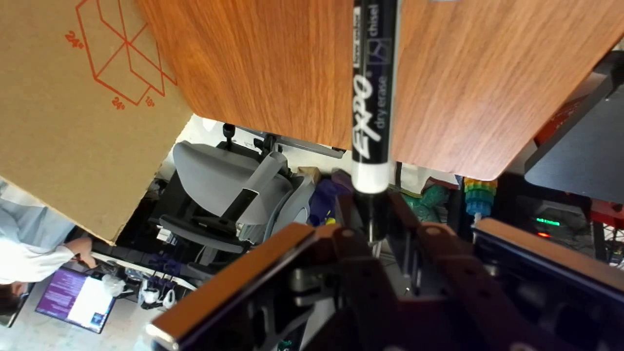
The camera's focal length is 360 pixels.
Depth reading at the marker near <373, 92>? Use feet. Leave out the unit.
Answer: 0.4
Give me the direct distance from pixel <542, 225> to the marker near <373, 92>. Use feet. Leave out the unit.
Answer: 5.9
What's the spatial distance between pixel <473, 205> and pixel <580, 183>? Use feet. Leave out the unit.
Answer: 3.8
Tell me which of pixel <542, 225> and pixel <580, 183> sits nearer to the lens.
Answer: pixel <580, 183>
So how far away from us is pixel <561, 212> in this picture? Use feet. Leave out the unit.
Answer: 5.1
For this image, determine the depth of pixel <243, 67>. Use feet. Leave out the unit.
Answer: 1.1
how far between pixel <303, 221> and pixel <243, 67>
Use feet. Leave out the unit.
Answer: 3.5
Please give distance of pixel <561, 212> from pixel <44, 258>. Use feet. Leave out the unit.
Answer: 9.1
